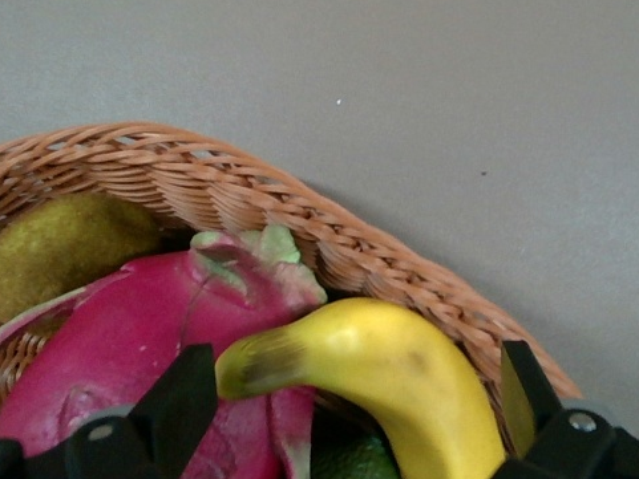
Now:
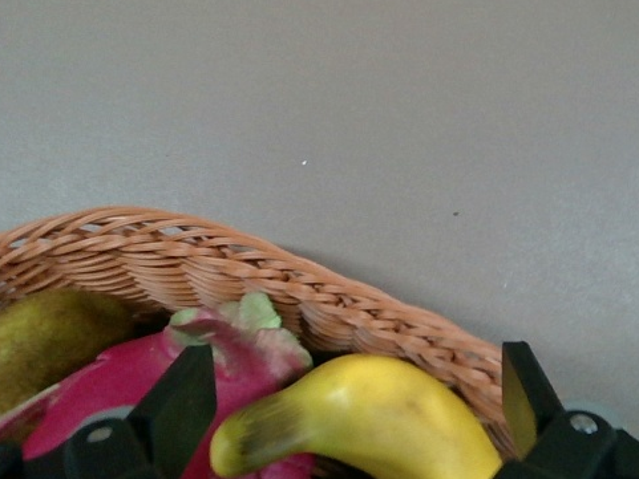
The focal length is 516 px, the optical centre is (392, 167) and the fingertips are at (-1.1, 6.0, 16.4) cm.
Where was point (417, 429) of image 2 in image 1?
[415, 379]
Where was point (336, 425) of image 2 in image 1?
[337, 365]
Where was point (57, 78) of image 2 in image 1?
out of view
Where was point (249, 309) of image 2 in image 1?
[270, 241]
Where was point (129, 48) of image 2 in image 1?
out of view
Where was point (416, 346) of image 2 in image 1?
[426, 300]
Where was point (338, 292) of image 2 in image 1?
[356, 236]
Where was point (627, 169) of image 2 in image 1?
out of view
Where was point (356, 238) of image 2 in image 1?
[381, 184]
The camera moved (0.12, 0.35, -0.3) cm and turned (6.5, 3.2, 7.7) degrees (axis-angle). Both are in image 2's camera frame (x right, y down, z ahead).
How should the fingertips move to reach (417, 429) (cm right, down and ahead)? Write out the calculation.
Match in image 1: (415, 379)
Lens distortion: small, but the parallax is too slight for a reliable depth
Depth ≈ 17.4 cm
Right of the camera = (x - centre x) * depth / focal length = (417 - 392) * 17.4 / 516 = 0.8 cm
Down from the camera = (y - centre y) * depth / focal length = (429 - 167) * 17.4 / 516 = 8.8 cm
Offset = (right, down, depth) - fingertips = (0.8, 8.8, 17.4) - (-1.1, 6.0, 16.4) = (1.9, 2.8, 1.0) cm
If I closed now, would that point be between the fingertips? no
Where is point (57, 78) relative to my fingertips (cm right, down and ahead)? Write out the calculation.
Match in image 1: out of view, so can't triangulate
Depth ≈ 29.2 cm
Right of the camera ≈ -19.2 cm
Down from the camera ≈ -5.1 cm
Offset = (right, down, depth) - fingertips = (-19.2, -5.1, 29.2) - (-1.1, 6.0, 16.4) = (-18.1, -11.1, 12.8) cm
If I closed now, would that point be between the fingertips? no
